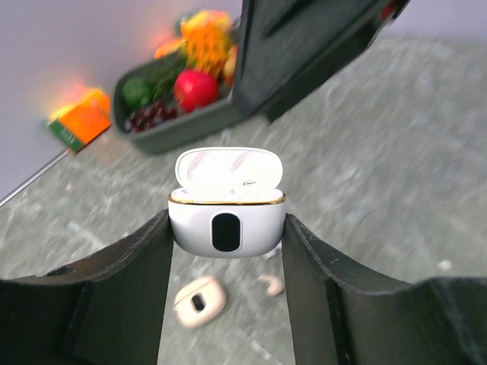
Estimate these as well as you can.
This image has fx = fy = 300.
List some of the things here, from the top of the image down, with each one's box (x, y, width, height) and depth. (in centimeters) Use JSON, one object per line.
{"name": "orange toy pineapple", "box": [182, 21, 50, 57], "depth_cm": 55.1}
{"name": "gray plastic bin", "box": [111, 54, 133, 100], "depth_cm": 48.1}
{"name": "green toy vegetable", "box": [145, 56, 42, 45], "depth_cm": 57.9}
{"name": "red toy fruit", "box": [173, 70, 45, 43], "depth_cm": 50.5}
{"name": "green toy vegetable", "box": [123, 77, 31, 33], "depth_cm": 56.6}
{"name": "orange and green box", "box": [46, 89, 64, 63], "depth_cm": 57.0}
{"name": "dark red grape bunch", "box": [125, 100, 53, 33], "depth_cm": 50.8}

